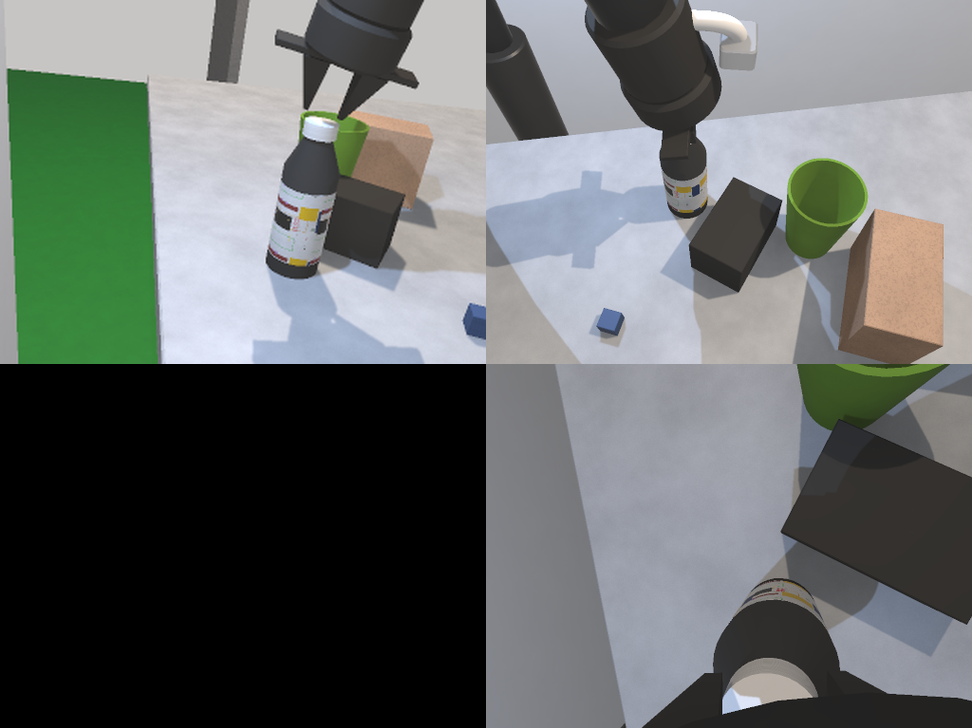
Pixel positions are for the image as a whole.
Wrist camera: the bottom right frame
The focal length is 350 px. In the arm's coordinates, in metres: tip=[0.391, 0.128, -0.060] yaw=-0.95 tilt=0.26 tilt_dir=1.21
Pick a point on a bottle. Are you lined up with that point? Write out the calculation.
Bottle: at (771, 640)
Going straight down, the gripper lands at: (775, 674)
Gap right in the image ~ -0.002 m
Gap up in the image ~ 0.003 m
Image right, in the arm's axes = (cos(yaw), sin(yaw)) = (cos(-0.95), sin(-0.95)) = (0.582, -0.813)
Image up, in the arm's axes = (-sin(yaw), cos(yaw)) = (0.813, 0.582)
Move = gap right * image right + gap up * image up = -0.002 * (0.582, -0.813) + 0.003 * (0.813, 0.582) = (0.001, 0.003) m
Target = tip + move = (0.391, 0.128) + (0.001, 0.003) = (0.392, 0.131) m
Distance to move = sqrt(0.001**2 + 0.003**2) = 0.003 m
Lined up (within 0.02 m)? 0.003 < 0.02, so yes
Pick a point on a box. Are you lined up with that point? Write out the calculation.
Box: at (890, 518)
Going straight down, the gripper lands at: (775, 674)
Gap right in the image ~ 0.054 m
Gap up in the image ~ 0.046 m
Image right, in the arm's axes = (cos(yaw), sin(yaw)) = (cos(-0.95), sin(-0.95)) = (0.582, -0.813)
Image up, in the arm's axes = (-sin(yaw), cos(yaw)) = (0.813, 0.582)
Move = gap right * image right + gap up * image up = 0.054 * (0.582, -0.813) + 0.046 * (0.813, 0.582) = (0.069, -0.017) m
Target = tip + move = (0.391, 0.128) + (0.069, -0.017) = (0.460, 0.111) m
Distance to move = sqrt(0.069**2 + (-0.017)**2) = 0.071 m
Lined up (within 0.02 m)? 0.071 >= 0.02, so no
